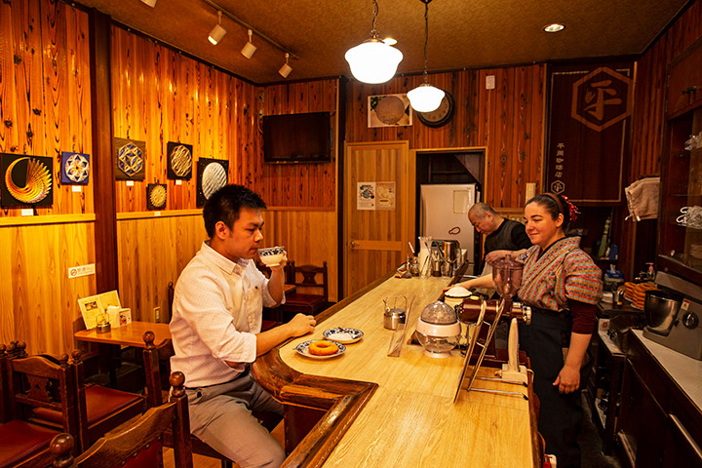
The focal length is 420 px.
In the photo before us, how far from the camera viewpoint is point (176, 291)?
1814 mm

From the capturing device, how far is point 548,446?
2074 millimetres

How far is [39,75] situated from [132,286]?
1.89 m

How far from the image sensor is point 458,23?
12.8 feet

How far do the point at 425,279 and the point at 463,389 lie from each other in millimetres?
1866

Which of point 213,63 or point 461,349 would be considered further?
point 213,63

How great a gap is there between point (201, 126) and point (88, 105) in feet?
4.56

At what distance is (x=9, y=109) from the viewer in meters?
2.99

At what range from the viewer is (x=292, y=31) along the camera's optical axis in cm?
412

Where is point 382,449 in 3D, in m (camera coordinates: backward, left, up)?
(-1.05, -0.08, -0.54)

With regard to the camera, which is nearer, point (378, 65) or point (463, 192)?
point (378, 65)

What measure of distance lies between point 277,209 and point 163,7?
9.79 feet

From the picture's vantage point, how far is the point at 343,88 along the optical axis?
18.6 ft

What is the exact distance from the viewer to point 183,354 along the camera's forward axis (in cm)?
183

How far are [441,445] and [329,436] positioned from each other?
292 millimetres

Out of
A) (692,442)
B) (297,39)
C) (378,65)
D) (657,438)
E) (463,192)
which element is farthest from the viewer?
(463,192)

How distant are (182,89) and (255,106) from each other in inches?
59.5

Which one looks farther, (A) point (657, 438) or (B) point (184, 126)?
(B) point (184, 126)

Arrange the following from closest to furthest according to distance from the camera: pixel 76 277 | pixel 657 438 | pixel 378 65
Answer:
pixel 657 438 < pixel 378 65 < pixel 76 277

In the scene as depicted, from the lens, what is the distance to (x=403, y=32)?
410 cm

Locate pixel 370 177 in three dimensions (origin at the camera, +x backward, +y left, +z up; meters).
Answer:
(-5.75, -0.27, 0.77)

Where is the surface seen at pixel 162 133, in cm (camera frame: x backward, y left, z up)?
(-427, 193, 103)

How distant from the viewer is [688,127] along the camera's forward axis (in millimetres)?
2545
